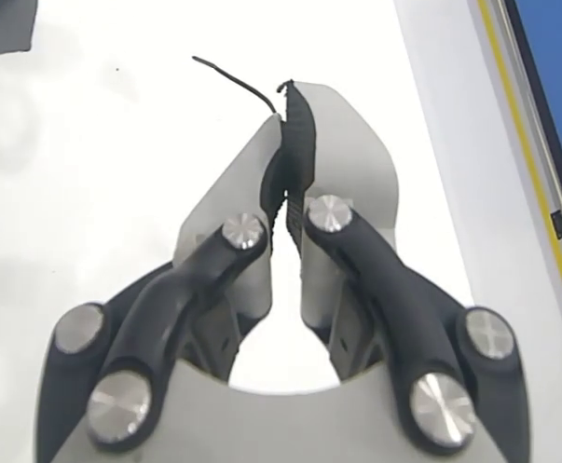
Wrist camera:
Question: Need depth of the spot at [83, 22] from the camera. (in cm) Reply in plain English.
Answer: The spot at [83, 22] sits about 28.0 centimeters away.

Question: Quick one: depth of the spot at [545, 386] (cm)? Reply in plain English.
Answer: 191.3 centimeters.

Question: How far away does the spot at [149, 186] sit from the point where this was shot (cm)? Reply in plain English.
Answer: About 31.1 centimeters.

